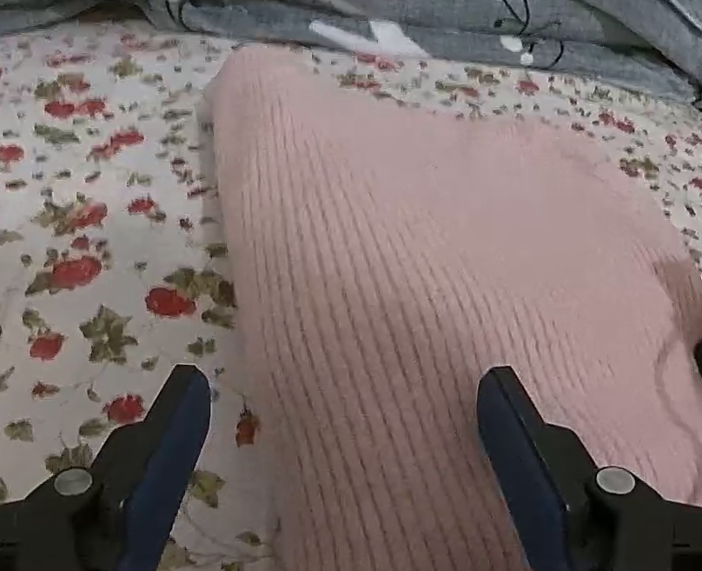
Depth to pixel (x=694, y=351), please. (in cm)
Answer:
18
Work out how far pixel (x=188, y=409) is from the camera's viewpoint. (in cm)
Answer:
10
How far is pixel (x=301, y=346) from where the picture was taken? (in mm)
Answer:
145
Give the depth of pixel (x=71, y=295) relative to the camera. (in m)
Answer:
0.19
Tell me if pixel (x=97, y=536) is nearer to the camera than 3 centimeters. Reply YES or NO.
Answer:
NO
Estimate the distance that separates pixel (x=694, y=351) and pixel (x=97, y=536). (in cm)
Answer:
21
